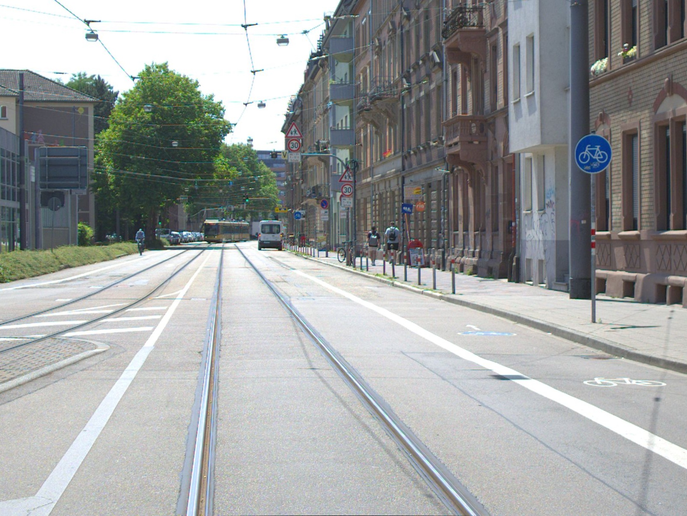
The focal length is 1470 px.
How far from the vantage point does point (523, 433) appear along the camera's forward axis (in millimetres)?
11128

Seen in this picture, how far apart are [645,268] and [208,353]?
42.8 ft

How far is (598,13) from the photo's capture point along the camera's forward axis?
29.7 meters

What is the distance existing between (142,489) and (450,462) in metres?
2.08

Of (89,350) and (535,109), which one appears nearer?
(89,350)

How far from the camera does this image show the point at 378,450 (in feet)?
33.2

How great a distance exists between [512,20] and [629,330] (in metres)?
23.3

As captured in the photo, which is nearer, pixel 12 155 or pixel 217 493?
pixel 217 493

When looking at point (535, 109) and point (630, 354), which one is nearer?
point (630, 354)

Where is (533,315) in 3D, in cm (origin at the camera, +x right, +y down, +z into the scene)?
(322, 97, 2496)

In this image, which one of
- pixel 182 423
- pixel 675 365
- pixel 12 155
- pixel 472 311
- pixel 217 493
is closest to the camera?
pixel 217 493

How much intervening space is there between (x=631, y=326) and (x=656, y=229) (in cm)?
682

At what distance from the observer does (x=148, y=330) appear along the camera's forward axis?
72.5 feet

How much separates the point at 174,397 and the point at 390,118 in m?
61.4

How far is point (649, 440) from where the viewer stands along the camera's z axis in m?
10.7

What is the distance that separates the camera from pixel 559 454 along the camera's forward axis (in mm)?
10049

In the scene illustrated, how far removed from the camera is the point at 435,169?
5940cm

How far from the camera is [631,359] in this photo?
18.2 meters

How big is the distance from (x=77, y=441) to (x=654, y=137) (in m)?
19.5

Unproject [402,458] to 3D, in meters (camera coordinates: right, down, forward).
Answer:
(0.40, 1.34, 9.90)

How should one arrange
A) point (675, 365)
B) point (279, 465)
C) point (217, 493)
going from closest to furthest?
point (217, 493)
point (279, 465)
point (675, 365)

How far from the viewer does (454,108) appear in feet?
181

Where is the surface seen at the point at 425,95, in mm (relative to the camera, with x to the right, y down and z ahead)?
(3484, -6852, 62674)
